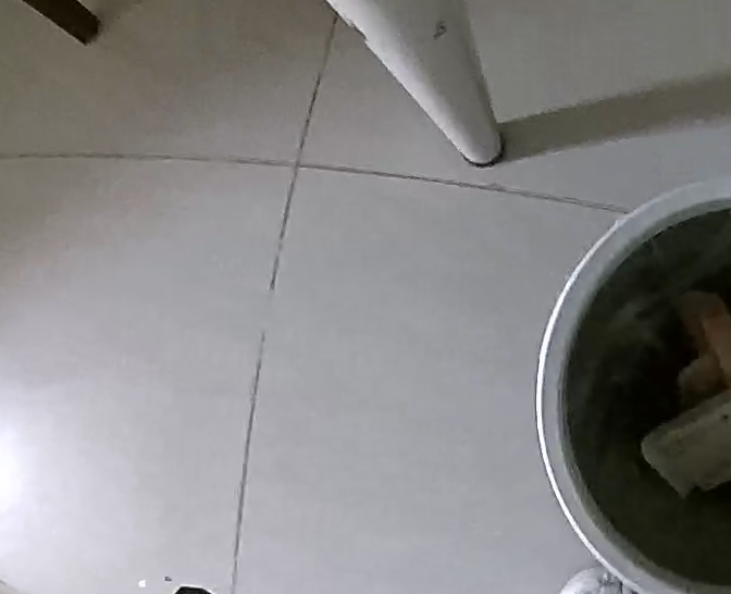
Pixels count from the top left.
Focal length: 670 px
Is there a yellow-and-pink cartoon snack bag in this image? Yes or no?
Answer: no
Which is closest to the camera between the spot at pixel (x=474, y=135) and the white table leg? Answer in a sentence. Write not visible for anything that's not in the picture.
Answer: The white table leg is the nearer one.
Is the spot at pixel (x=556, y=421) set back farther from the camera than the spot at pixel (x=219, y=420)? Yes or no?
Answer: no
